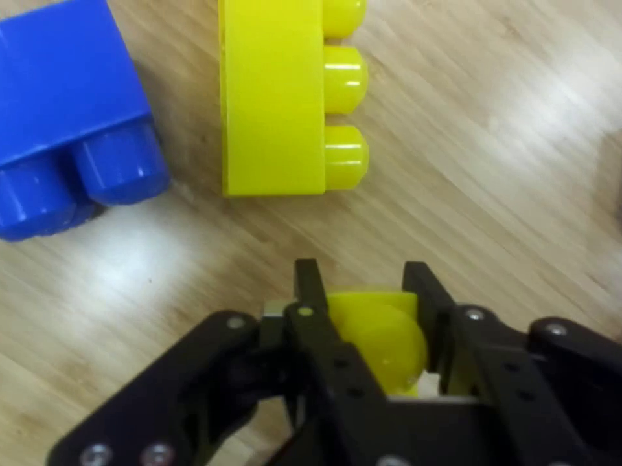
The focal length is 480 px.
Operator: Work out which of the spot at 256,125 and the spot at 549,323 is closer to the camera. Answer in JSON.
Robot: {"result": "spot at 549,323"}
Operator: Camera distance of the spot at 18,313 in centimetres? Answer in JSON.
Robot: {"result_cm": 18.7}
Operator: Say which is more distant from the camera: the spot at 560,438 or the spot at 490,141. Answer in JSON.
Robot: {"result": "spot at 490,141"}
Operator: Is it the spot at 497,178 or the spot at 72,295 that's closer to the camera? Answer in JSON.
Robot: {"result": "spot at 72,295"}
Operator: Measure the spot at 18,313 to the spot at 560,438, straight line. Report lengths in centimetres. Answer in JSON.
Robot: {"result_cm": 19.3}
